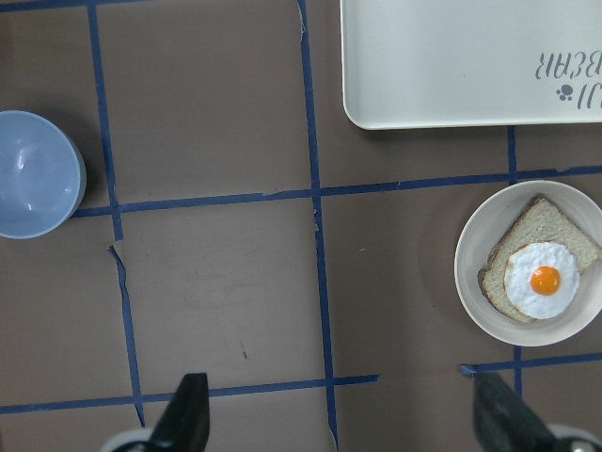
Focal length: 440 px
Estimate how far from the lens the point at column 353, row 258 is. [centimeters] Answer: 53 cm, roughly.
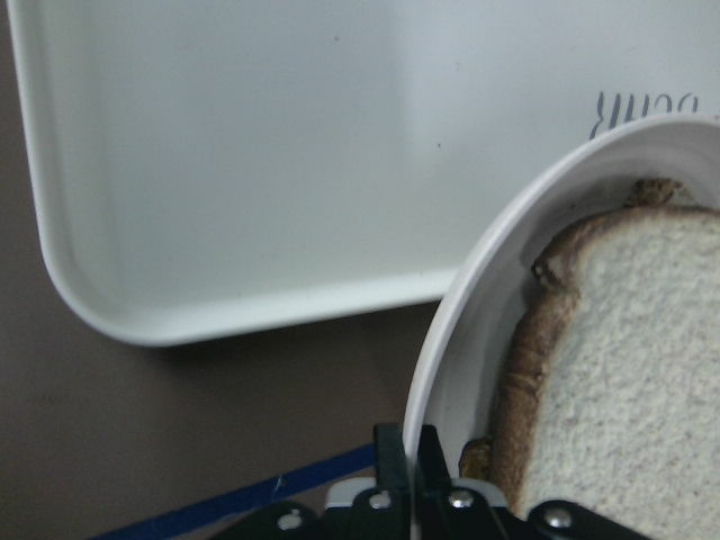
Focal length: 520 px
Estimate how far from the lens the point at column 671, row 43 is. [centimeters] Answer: 28 cm, roughly.
